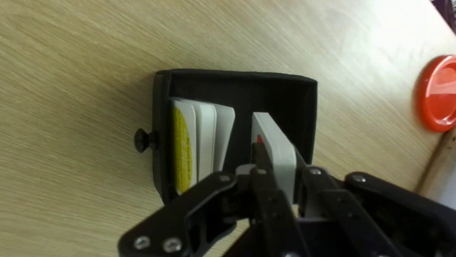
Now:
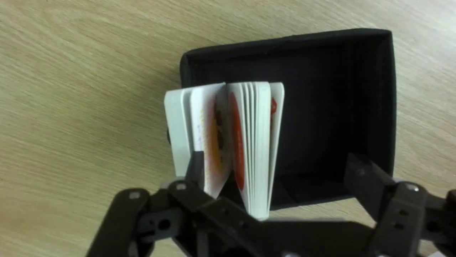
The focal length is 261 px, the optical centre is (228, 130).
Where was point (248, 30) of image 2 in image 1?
[194, 56]
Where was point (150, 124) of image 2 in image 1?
[90, 131]
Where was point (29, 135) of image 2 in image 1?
out of view
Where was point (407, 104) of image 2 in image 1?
hidden
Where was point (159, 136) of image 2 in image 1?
[99, 143]
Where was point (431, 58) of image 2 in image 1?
[322, 97]
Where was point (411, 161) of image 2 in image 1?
hidden
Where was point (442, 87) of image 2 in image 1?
[328, 119]
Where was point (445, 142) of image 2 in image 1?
[326, 158]
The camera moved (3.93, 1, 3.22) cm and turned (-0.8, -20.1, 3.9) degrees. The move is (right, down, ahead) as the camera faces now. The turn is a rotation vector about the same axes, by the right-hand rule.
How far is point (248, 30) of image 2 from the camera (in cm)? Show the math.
In image 1: (194, 56)
Lens distortion: small
Corrected for the turn = (194, 56) rotated by (0.8, 20.1, -3.9) degrees = (281, 50)
Parallax in x = 281 − 248 = 33 px
Pixels from centre = 281 − 228 = 53 px
Depth = (focal length × move right − pixels from centre × move ahead) / parallax = (261 × 3.93 − 53 × 3.22) / 33 = (1025.73 − 170.66) / 33 = 855.07 / 33 = 25.9 cm
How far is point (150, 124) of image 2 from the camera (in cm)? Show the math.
In image 1: (90, 131)
Lens distortion: small
Corrected for the turn = (90, 131) rotated by (0.8, 20.1, -3.9) degrees = (193, 133)
Parallax in x = 193 − 150 = 43 px
Pixels from centre = 193 − 228 = -35 px
Depth = (focal length × move right − pixels from centre × move ahead) / parallax = (261 × 3.93 − (-35) × 3.22) / 43 = (1025.73 − (-112.7)) / 43 = 1138.43 / 43 = 26.5 cm
